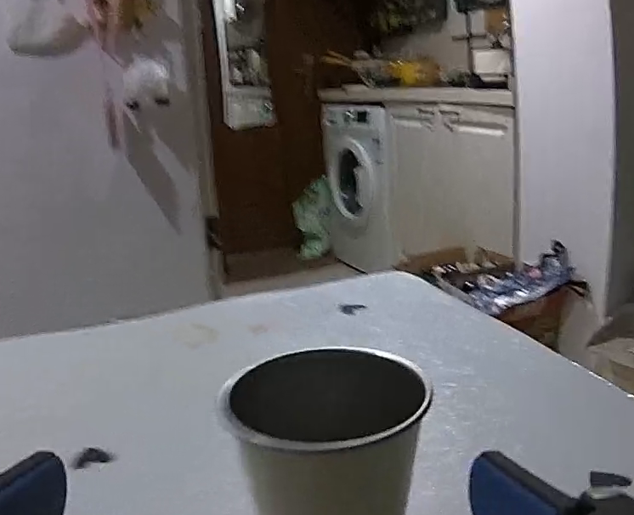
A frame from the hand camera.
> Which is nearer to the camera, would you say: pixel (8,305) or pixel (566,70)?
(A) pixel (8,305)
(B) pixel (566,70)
(A) pixel (8,305)
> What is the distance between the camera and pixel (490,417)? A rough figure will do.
0.4 metres.
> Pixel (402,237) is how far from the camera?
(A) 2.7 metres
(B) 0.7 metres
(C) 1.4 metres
(A) 2.7 metres
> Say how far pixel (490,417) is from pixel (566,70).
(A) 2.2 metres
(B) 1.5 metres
(B) 1.5 metres
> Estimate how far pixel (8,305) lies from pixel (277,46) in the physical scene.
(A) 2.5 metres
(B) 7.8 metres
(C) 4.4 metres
(A) 2.5 metres
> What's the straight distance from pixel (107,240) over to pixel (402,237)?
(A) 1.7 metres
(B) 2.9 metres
(A) 1.7 metres
